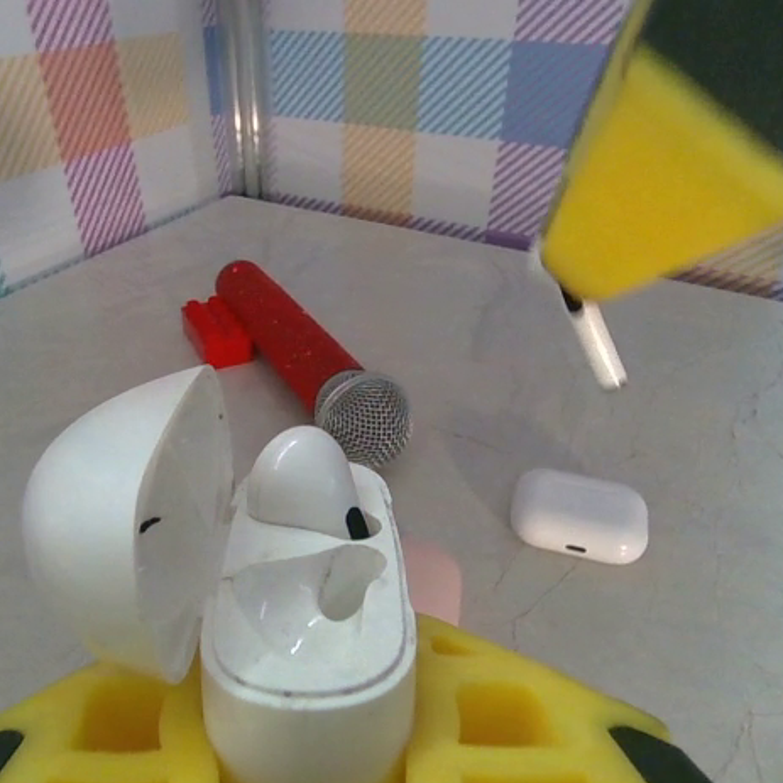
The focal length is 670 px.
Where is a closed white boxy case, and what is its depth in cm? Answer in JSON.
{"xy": [580, 516], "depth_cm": 29.6}
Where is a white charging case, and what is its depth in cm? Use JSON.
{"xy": [310, 650], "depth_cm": 5.7}
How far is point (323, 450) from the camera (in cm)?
8.1
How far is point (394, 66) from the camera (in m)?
0.666
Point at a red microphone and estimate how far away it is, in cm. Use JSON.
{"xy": [293, 347], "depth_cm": 39.9}
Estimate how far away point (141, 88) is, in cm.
64.3
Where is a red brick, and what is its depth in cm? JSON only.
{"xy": [213, 330], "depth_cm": 44.4}
